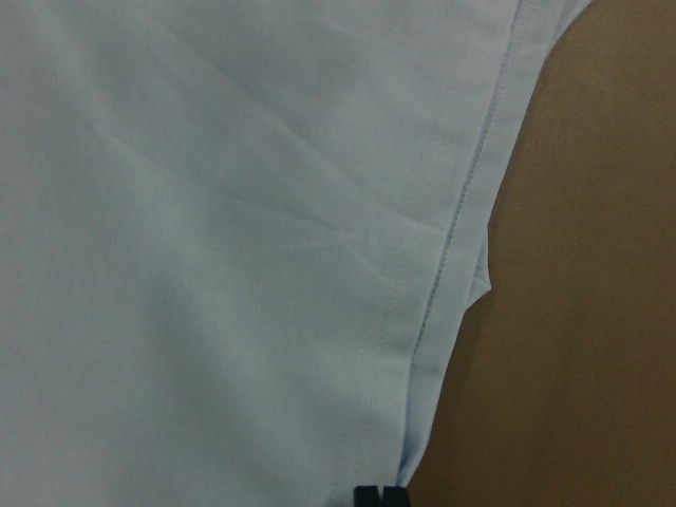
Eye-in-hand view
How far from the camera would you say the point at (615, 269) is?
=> 212 mm
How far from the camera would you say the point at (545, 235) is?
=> 210 mm
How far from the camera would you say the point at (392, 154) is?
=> 205 mm
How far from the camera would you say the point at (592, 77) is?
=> 224 mm
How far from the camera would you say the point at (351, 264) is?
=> 194 mm
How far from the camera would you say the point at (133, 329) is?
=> 179 mm
